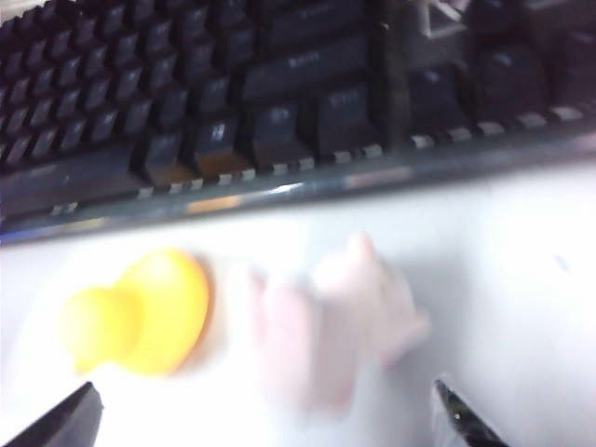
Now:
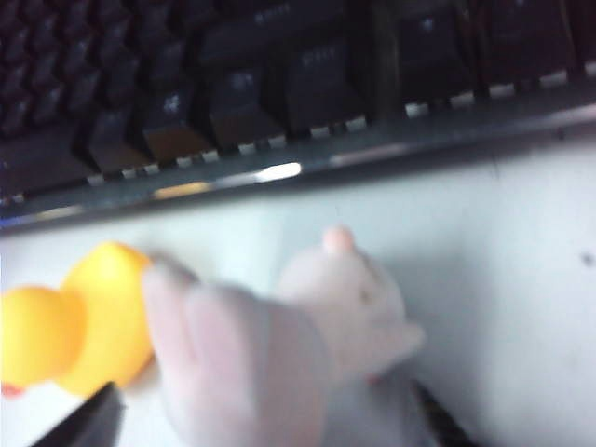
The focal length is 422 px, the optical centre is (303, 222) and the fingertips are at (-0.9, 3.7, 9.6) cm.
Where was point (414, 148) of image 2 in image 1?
[421, 172]
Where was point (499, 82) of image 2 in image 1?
[487, 120]
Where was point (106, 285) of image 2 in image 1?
[160, 284]
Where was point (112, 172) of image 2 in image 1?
[162, 186]
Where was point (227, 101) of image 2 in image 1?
[268, 131]
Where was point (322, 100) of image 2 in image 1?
[347, 132]
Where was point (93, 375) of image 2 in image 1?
[149, 358]
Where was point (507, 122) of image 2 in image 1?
[496, 154]
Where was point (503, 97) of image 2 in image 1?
[494, 134]
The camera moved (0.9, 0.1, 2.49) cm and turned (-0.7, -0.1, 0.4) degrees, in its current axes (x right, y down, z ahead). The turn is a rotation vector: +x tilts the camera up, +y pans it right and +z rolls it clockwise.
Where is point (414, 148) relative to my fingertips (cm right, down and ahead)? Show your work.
Match in image 1: (421, 172)
Lens distortion: small
Corrected for the turn = (421, 172) rotated by (0.7, 0.1, -0.4) degrees = (422, 166)
Disparity in y = 166 - 148 = 18 px
Pixels from centre = 166 - 222 = -56 px
Depth = (focal length · move down - pixels from centre · move ahead) / disparity = (422 · 0.1 - (-56) · 2.49) / 18 = (42.2 - (-139.44)) / 18 = 181.64 / 18 = 10.1 cm
Right of the camera = (x - centre x) · depth / focal length = (414 - 303) · 10.1 / 422 = 2.7 cm
Down from the camera = (y - centre y) · depth / focal length = (148 - 222) · 10.1 / 422 = -1.8 cm
Offset = (right, down, depth) - fingertips = (2.7, -1.8, 10.1) - (-0.9, 3.7, 9.6) = (3.6, -5.5, 0.5) cm
Between the fingers? no
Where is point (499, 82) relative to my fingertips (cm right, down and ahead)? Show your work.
Match in image 1: (487, 120)
Lens distortion: small
Corrected for the turn = (487, 120) rotated by (0.7, 0.1, -0.4) degrees = (488, 113)
Disparity in y = 113 - 82 = 31 px
Pixels from centre = 113 - 222 = -109 px
Depth = (focal length · move down - pixels from centre · move ahead) / disparity = (422 · 0.1 - (-109) · 2.49) / 31 = (42.2 - (-271.41)) / 31 = 313.61 / 31 = 10.1 cm
Right of the camera = (x - centre x) · depth / focal length = (499 - 303) · 10.1 / 422 = 4.7 cm
Down from the camera = (y - centre y) · depth / focal length = (82 - 222) · 10.1 / 422 = -3.4 cm
Offset = (right, down, depth) - fingertips = (4.7, -3.4, 10.1) - (-0.9, 3.7, 9.6) = (5.6, -7.1, 0.5) cm
Between the fingers? no
